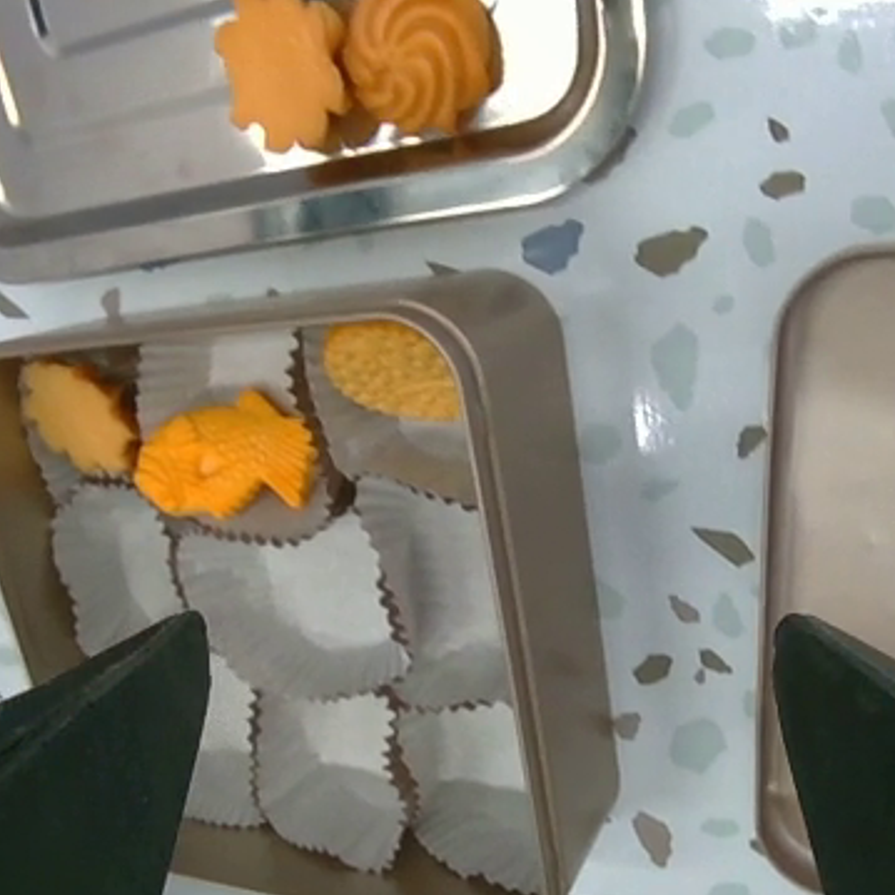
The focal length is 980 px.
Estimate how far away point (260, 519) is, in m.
0.304
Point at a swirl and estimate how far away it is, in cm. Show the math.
Position in the image: (420, 38)
Edge pixels: (345, 48), (492, 48)
Size in the image = 492 - 345 = 147 px
Actual size: about 3.8 cm
Depth = focal length * actual size / size in the image = 980 * 3.8 / 147 = 25.3 cm
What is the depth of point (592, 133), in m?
0.239
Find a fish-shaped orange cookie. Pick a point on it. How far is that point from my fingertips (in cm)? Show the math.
Where the fingertips would meet: at (489, 639), depth: about 14.9 cm
Fish-shaped orange cookie: at (210, 457), depth: about 30.3 cm
Ahead = object depth - fingertip depth = 30.3 - 14.9 = 15.4 cm
Right of the fingertips: about -8.7 cm
Down from the fingertips: about -3.8 cm
Total distance = sqrt(ahead^2 + right^2 + down^2) = sqrt(15.4^2 + (-8.7)^2 + (-3.8)^2) = 18.1 cm
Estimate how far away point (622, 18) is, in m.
0.228
